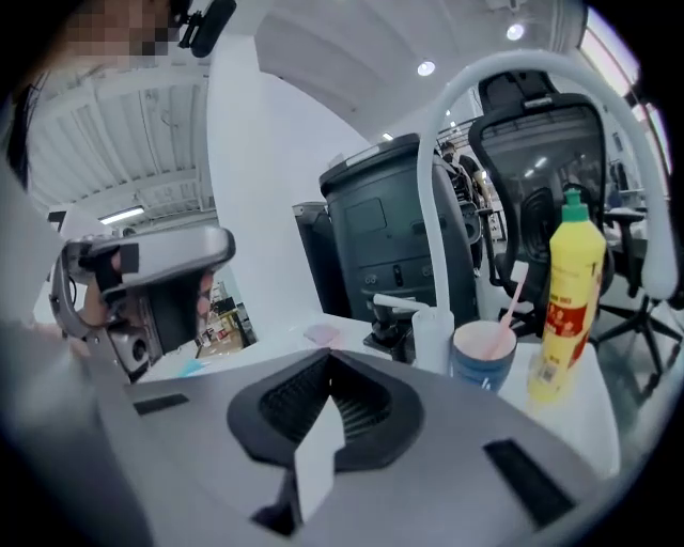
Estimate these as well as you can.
the spot at (265, 243) depth (from camera) (centimeters): 49.9
the spot at (359, 255)/the spot at (356, 156) closer to camera: spot at (356, 156)
the spot at (317, 168) distance to camera (centimeters): 177.8
the spot at (335, 125) depth (from camera) (centimeters): 203.4
the spot at (412, 328) vs the spot at (269, 327) farther: spot at (269, 327)
line length the spot at (356, 156) to the spot at (412, 328) (centimeters): 55.9
